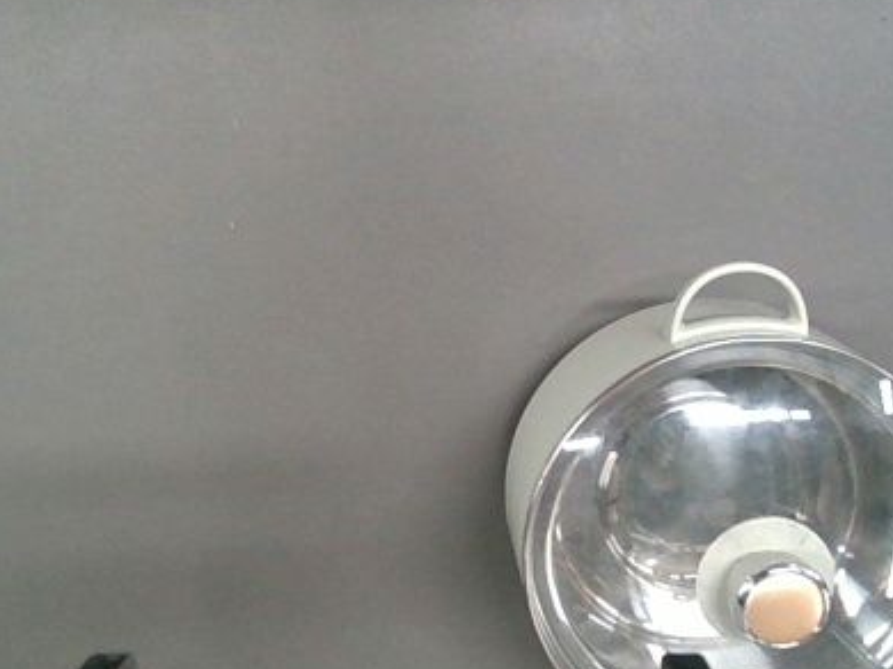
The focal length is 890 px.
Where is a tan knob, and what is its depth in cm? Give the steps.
Pixel: (786, 603)
Edges: (742, 616), (827, 597)
Span in pixels = sqrt((827 - 742)^2 + (616 - 597)^2) = 87 px
Physical span ≈ 4.2 cm
Distance from the camera = focal length * physical span / span in pixels = 890 * 4.2 / 87 = 43.0 cm
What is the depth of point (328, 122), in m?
0.552
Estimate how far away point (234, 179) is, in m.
0.560
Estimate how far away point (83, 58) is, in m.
0.544
